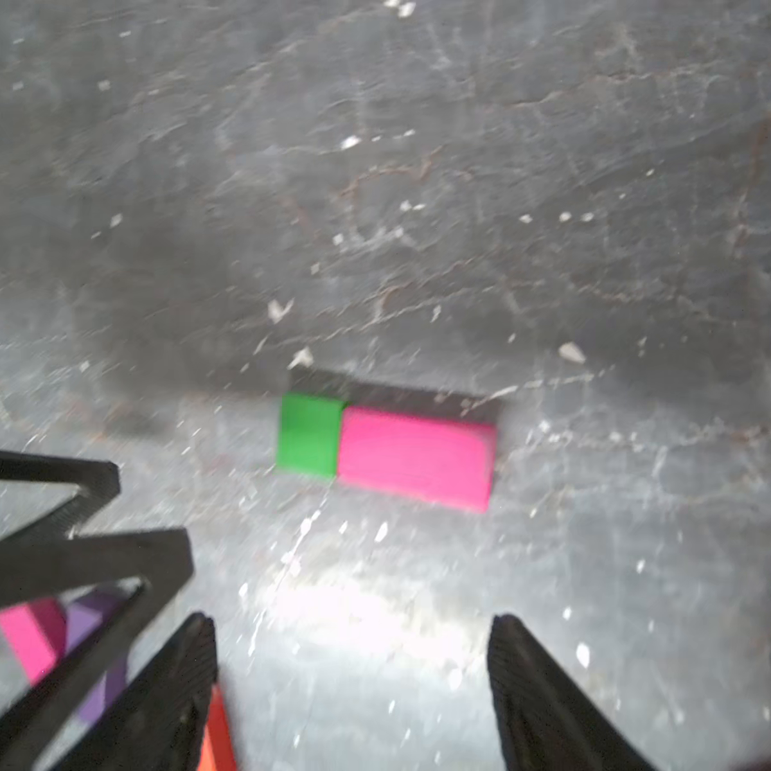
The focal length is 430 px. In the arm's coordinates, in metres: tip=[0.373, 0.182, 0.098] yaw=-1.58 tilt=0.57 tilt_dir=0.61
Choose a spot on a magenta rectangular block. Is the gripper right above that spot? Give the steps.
Magenta rectangular block: at (428, 459)
Spot straight below the gripper: (438, 518)
Offset right in the image ≈ -0.001 m
Offset up in the image ≈ 0.025 m
Image right, in the arm's axes = (cos(yaw), sin(yaw)) = (cos(-1.58), sin(-1.58)) = (-0.009, -1.000)
Image up, in the arm's axes = (-sin(yaw), cos(yaw)) = (1.000, -0.009)
Move = offset right * image right + offset up * image up = -0.001 * (-0.009, -1.000) + 0.025 * (1.000, -0.009) = (0.025, 0.001) m
Goal = tip + move = (0.373, 0.182) + (0.025, 0.001) = (0.398, 0.183) m
Length of the move = sqrt(0.025^2 + 0.001^2) = 0.025 m
Lined up (within 0.02 m)? 0.025 >= 0.02, so no
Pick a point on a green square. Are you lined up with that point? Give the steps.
Green square: at (309, 440)
Spot straight below the gripper: (438, 518)
Offset right in the image ≈ -0.051 m
Offset up in the image ≈ 0.029 m
Image right, in the arm's axes = (cos(yaw), sin(yaw)) = (cos(-1.58), sin(-1.58)) = (-0.009, -1.000)
Image up, in the arm's axes = (-sin(yaw), cos(yaw)) = (1.000, -0.009)
Move = offset right * image right + offset up * image up = -0.051 * (-0.009, -1.000) + 0.029 * (1.000, -0.009) = (0.029, 0.051) m
Goal = tip + move = (0.373, 0.182) + (0.029, 0.051) = (0.402, 0.233) m
Length of the move = sqrt(0.029^2 + 0.051^2) = 0.059 m
Lined up (within 0.02 m)? 0.059 >= 0.02, so no
